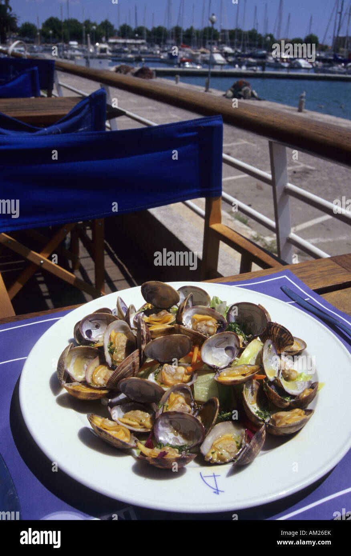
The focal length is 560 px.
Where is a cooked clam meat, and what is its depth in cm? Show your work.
Position in the image: (158, 451)
Edges: (138, 449), (180, 454)
Apparent span = √((180 - 138)² + (454 - 449)²) = 42 px
Actual span ≈ 3.3 cm
Depth = focal length × actual span / apparent span = 560 × 3.3 / 42 = 44.0 cm
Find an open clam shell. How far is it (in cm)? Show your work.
Position in the image: (169, 461)
Edges: (139, 459), (195, 457)
Apparent span = √((195 - 139)² + (459 - 457)²) = 56 px
Actual span ≈ 4.3 cm
Depth = focal length × actual span / apparent span = 560 × 4.3 / 56 = 43.0 cm
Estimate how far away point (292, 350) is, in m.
0.524
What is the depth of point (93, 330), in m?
0.536
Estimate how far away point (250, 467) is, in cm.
43.4
